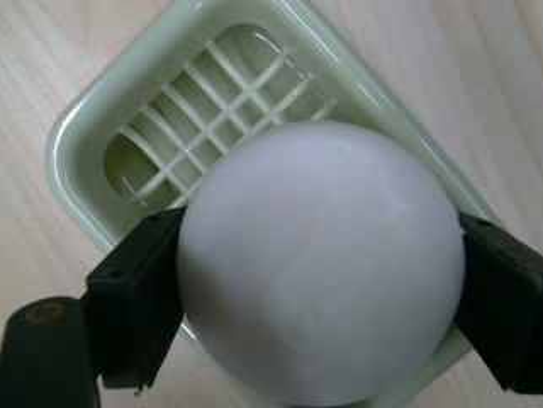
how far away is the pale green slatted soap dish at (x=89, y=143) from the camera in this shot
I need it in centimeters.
9.9 cm.
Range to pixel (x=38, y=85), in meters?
0.128 m.
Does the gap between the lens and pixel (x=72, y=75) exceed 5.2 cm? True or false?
True.
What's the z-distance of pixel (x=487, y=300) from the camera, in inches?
2.9 in.
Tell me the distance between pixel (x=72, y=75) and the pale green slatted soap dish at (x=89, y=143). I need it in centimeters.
4.5 cm.
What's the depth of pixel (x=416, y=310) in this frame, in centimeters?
7.1 cm.
